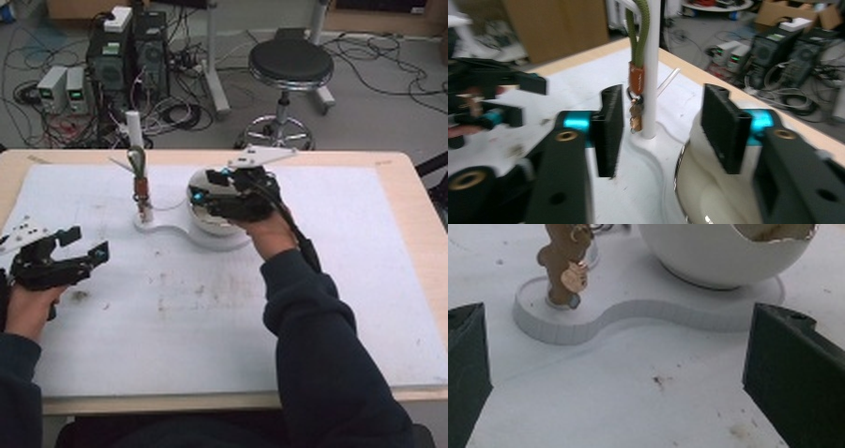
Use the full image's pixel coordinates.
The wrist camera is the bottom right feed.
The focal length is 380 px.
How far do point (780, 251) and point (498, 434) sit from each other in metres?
0.215

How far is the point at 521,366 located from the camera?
8.33 inches

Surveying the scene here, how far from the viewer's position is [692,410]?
225mm

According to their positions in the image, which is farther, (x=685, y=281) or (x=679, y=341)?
(x=685, y=281)

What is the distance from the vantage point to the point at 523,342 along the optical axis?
0.742 feet

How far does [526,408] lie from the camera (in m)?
0.190

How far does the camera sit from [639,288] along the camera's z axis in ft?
0.949

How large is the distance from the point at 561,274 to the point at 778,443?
0.507ft

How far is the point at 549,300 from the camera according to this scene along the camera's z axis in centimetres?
24.0

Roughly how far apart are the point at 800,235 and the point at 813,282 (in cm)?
12.1

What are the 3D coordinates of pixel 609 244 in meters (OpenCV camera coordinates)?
(-0.034, -0.082, 0.337)

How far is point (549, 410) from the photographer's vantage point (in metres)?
0.194

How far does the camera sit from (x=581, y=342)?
0.241 m

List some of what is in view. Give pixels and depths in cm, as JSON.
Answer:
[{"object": "gingerbread charm", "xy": [566, 253], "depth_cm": 21.5}, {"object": "white bowl", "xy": [713, 226], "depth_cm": 25.7}]

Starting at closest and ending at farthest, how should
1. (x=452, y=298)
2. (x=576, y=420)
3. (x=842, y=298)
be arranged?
(x=576, y=420), (x=452, y=298), (x=842, y=298)

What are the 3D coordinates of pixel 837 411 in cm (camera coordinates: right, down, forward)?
(3.6, 1.4, 8.0)

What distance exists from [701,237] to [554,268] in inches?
4.06

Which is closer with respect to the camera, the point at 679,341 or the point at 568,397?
the point at 568,397
